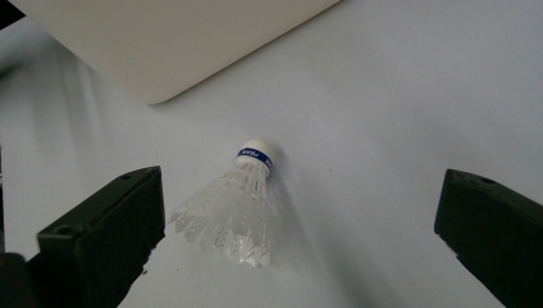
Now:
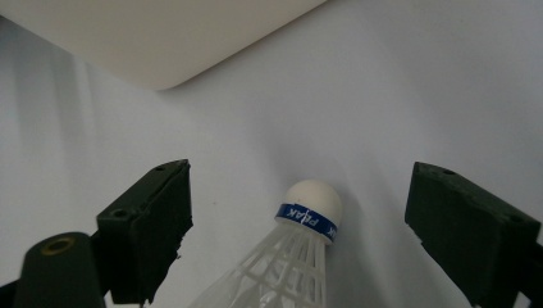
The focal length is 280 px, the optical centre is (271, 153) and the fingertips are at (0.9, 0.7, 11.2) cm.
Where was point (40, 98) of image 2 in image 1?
[54, 117]
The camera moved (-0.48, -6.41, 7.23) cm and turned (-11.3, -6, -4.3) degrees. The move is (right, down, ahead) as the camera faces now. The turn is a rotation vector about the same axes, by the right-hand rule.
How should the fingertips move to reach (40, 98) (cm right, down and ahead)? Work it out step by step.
Match in image 1: (54, 117)
Lens distortion: small
Corrected for the turn = (54, 117) rotated by (11.3, 6, 4.3) degrees = (94, 48)
Disparity in x = 94 - 40 = 54 px
Pixels from centre = 94 - 271 = -177 px
Depth = (focal length * move right - pixels from centre * move ahead) / disparity = (280 * (-0.48) - (-177) * 7.23) / 54 = (-134.4 - (-1279.71)) / 54 = 1145.31 / 54 = 21.2 cm
Right of the camera: about -17.7 cm
Down from the camera: about -4.3 cm
From the fingertips = (right, down, depth) - fingertips = (-17.7, -4.3, 21.2) - (0.9, 0.7, 11.2) = (-18.6, -5.0, 10.0) cm
If I closed now, would that point be between the fingertips? no
